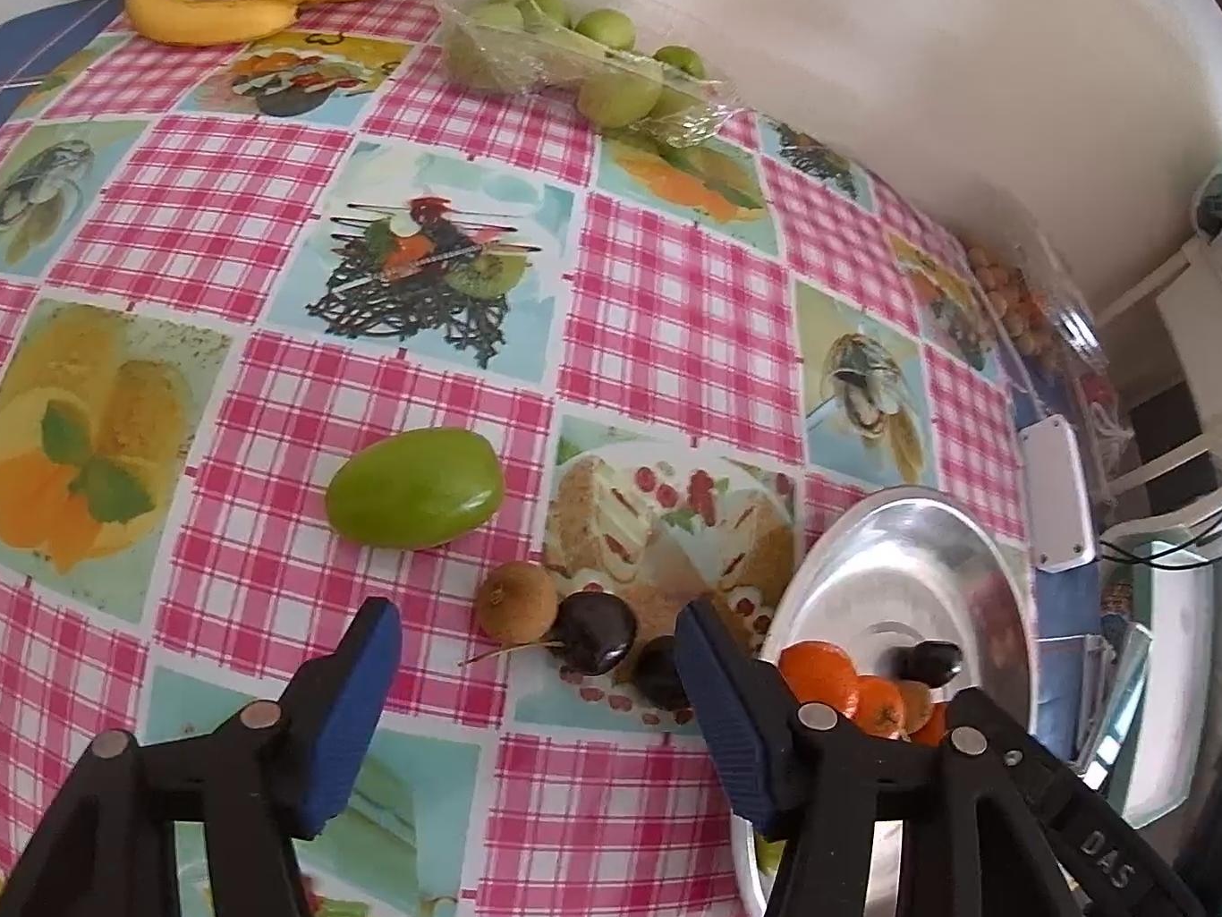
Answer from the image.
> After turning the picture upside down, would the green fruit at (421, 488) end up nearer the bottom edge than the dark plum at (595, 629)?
yes
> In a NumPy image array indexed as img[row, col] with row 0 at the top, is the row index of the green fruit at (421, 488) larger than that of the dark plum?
no
